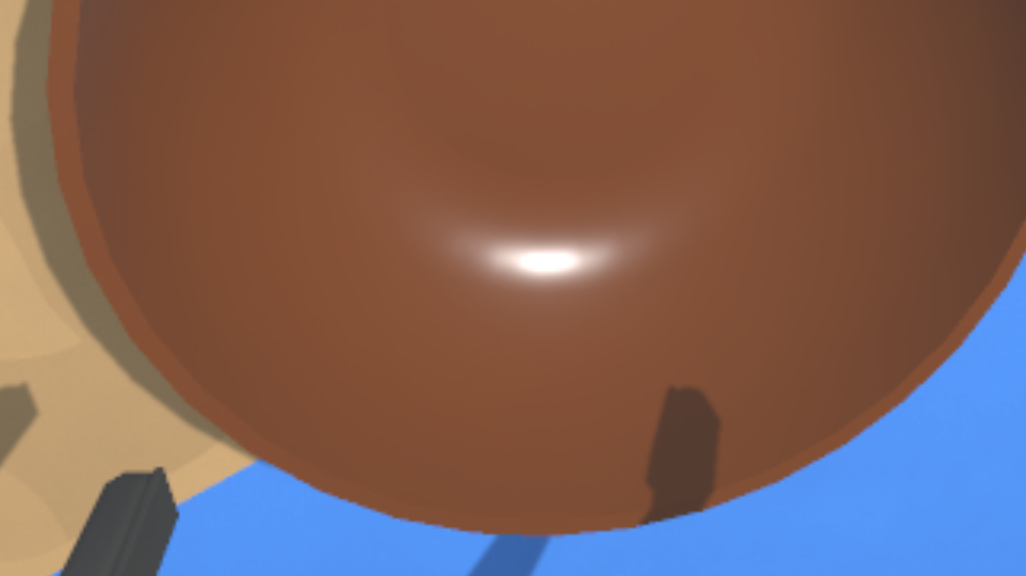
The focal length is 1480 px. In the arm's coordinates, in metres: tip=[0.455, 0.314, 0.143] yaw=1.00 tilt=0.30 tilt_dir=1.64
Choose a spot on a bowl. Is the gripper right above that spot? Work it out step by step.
Bowl: pixel (567, 62)
Spot straight below the gripper: (531, 32)
Offset right in the picture ≈ 0.006 m
Offset up in the picture ≈ -0.006 m
Picture right, in the arm's axes = (cos(yaw), sin(yaw)) = (cos(1.00), sin(1.00)) = (0.540, 0.841)
Picture up, in the arm's axes = (-sin(yaw), cos(yaw)) = (-0.841, 0.540)
Move = offset right × picture right + offset up × picture up = 0.006 × (0.540, 0.841) + (-0.006) × (-0.841, 0.540) = (0.008, 0.002) m
Target = tip + move = (0.455, 0.314) + (0.008, 0.002) = (0.463, 0.316) m
Length of the move = √(0.008² + 0.002²) = 0.008 m
Lined up (within 0.02 m)? 0.008 < 0.02, so yes
